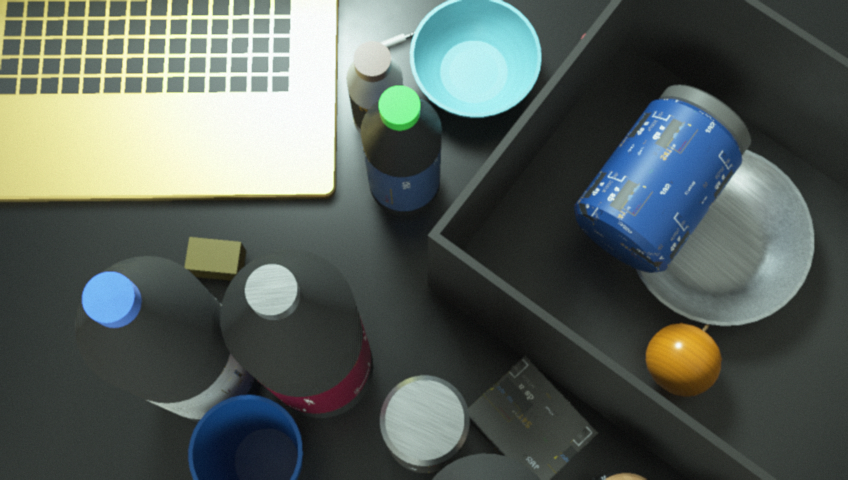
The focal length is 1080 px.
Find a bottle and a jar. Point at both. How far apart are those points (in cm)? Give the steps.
Bottle: at (402, 151), depth: about 81.9 cm
Jar: at (663, 178), depth: about 83.1 cm
Difference in the image plane: about 20.2 cm
Depth difference = 83.1 - 81.9 = 1.2 cm
Straight-line distance = sqrt(difference in the image plane^2 + depth difference^2) = sqrt(20.2^2 + 1.2^2) = 20.2 cm
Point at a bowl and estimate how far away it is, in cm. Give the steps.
Position in the image: (475, 57)
Edge pixels: (410, 59), (540, 59)
Span in the image = 540 - 410 = 130 px
Actual span: about 11.6 cm
Depth = focal length * actual span / span in the image = 1080 * 11.6 / 130 = 96.4 cm
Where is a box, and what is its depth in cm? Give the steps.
Position in the image: (530, 421)
Edge pixels: (493, 385), (566, 462)
Span in the image = sqrt((566 - 493)^2 + (462 - 385)^2) = 106 px
Actual span: about 8.5 cm
Depth = focal length * actual span / span in the image = 1080 * 8.5 / 106 = 86.6 cm
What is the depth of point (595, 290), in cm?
93.6
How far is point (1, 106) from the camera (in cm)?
97.1
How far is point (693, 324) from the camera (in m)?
0.93
